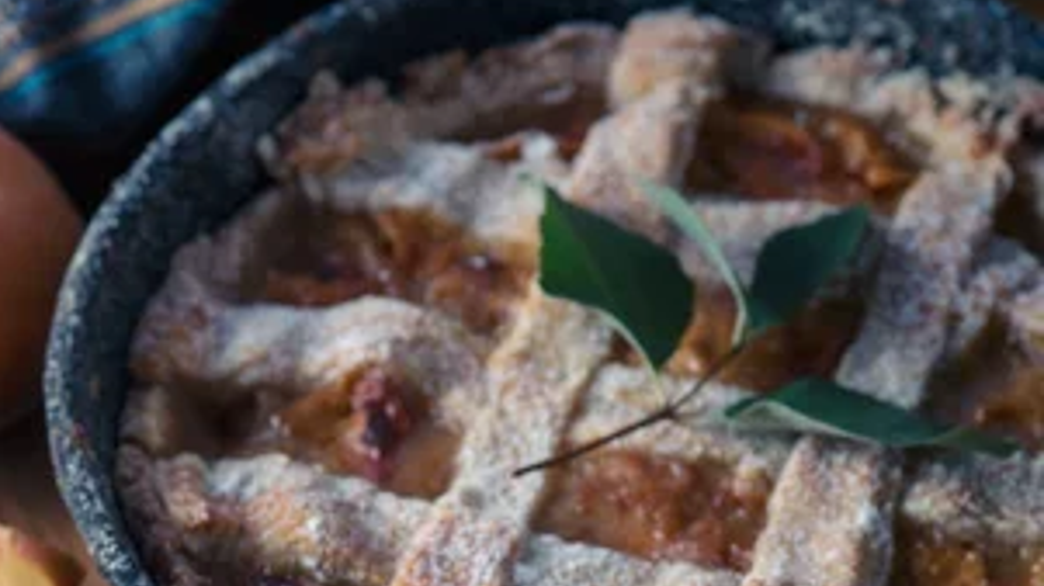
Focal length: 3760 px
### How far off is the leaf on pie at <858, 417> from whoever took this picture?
681 mm.

